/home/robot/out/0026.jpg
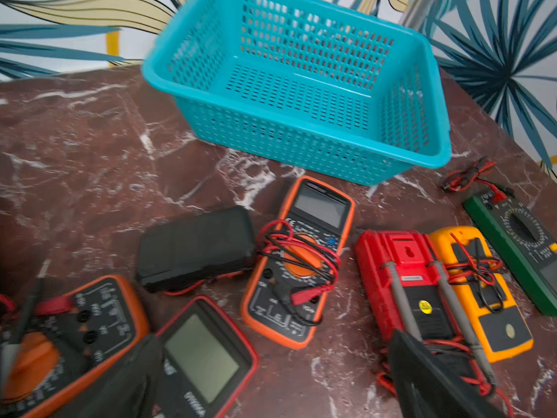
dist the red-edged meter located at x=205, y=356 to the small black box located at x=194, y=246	9.4 cm
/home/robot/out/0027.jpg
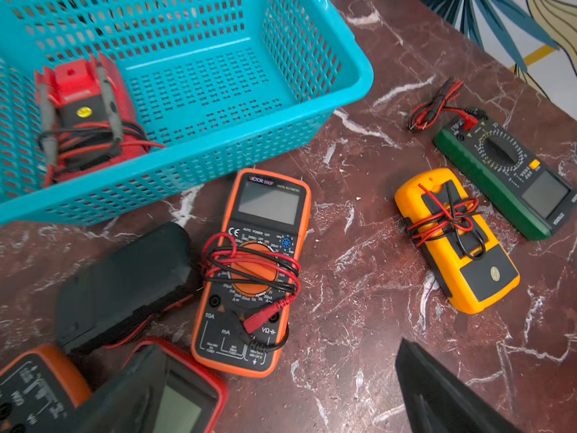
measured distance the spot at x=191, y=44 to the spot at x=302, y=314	36.8 cm
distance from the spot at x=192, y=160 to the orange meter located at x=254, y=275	11.0 cm
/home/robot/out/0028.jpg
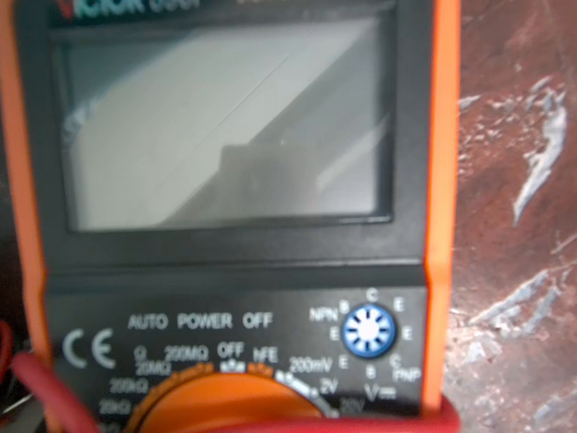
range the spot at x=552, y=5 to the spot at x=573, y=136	3.8 cm
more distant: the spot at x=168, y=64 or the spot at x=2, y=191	the spot at x=2, y=191
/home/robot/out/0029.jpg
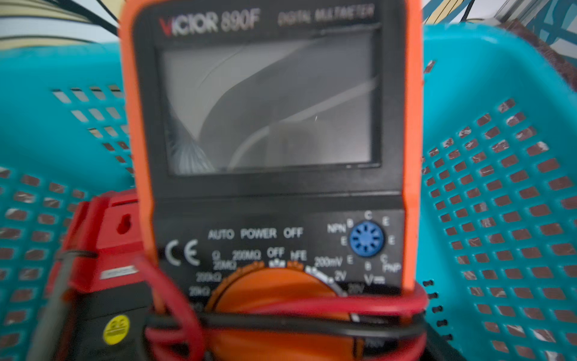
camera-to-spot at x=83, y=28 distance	16.4 cm
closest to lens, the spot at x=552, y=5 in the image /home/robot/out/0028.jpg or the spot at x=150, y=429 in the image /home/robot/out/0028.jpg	the spot at x=150, y=429 in the image /home/robot/out/0028.jpg
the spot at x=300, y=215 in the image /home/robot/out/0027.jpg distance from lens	24.1 cm
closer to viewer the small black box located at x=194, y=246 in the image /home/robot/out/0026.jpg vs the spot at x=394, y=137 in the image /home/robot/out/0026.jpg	the small black box located at x=194, y=246 in the image /home/robot/out/0026.jpg
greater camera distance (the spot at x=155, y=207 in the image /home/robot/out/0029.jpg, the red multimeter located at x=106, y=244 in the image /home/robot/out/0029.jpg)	the red multimeter located at x=106, y=244 in the image /home/robot/out/0029.jpg
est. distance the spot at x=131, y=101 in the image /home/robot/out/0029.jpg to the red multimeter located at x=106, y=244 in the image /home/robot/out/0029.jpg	10.7 cm
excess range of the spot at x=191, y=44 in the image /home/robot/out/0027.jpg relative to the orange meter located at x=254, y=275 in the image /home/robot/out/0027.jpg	12.9 cm
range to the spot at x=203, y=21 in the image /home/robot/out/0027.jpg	33.1 cm
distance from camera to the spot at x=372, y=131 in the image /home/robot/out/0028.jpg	5.9 cm
